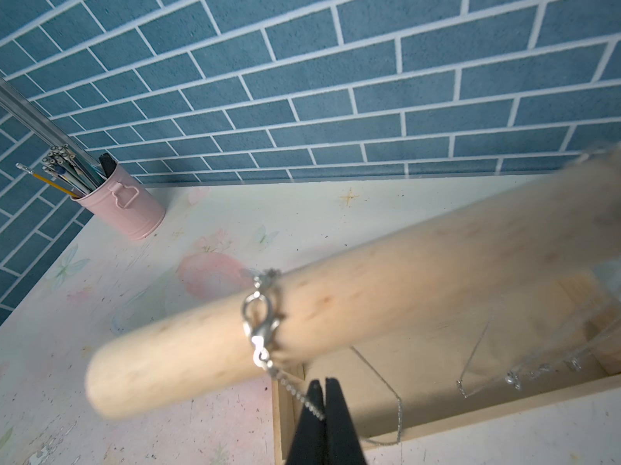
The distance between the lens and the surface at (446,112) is 13.2 in.
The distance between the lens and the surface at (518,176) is 13.4 in.
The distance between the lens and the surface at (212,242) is 18.3 in.
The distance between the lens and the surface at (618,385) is 7.6 in.
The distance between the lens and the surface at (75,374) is 15.7 in.
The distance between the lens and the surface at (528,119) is 12.3 in.
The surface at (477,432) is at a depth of 8.4 in.
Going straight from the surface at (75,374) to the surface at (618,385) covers 25.1 in.
